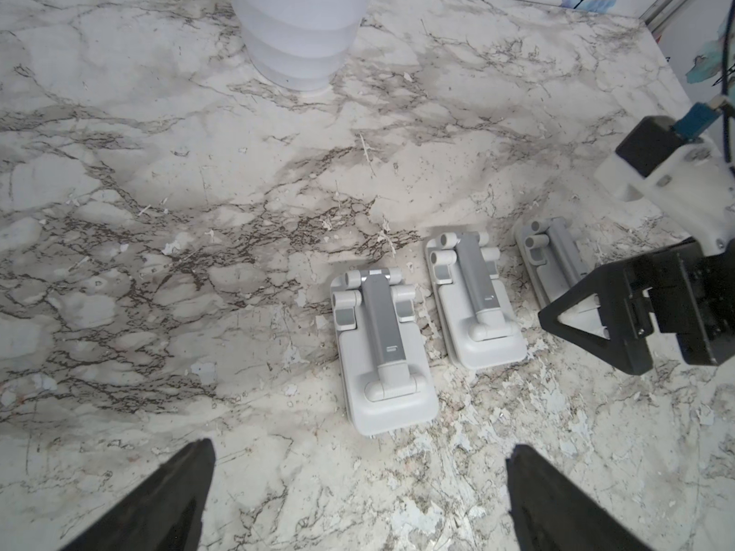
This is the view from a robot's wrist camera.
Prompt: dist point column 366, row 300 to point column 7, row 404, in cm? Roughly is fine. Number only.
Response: 23

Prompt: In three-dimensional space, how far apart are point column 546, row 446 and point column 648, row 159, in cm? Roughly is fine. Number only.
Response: 22

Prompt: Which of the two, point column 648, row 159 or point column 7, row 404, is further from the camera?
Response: point column 648, row 159

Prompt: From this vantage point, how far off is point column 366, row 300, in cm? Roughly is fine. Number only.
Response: 24

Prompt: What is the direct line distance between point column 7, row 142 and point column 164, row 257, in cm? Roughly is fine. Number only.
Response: 14

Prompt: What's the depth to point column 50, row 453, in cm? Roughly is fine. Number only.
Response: 17

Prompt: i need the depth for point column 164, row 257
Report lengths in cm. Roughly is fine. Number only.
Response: 22

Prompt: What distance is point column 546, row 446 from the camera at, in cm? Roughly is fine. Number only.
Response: 27

